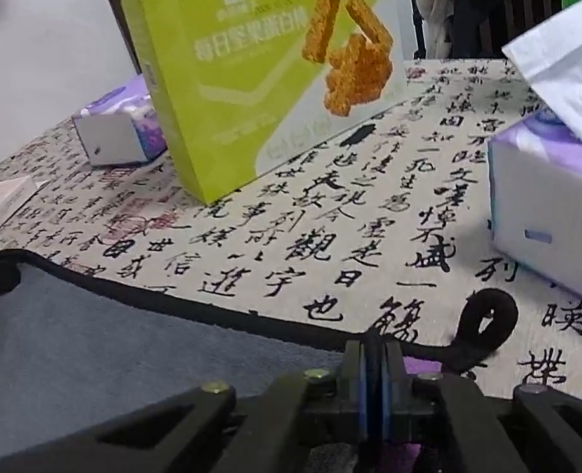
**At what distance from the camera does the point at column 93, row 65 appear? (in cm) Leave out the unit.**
85.4

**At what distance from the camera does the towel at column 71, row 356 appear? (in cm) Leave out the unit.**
22.3

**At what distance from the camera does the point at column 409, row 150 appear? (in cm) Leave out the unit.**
32.5

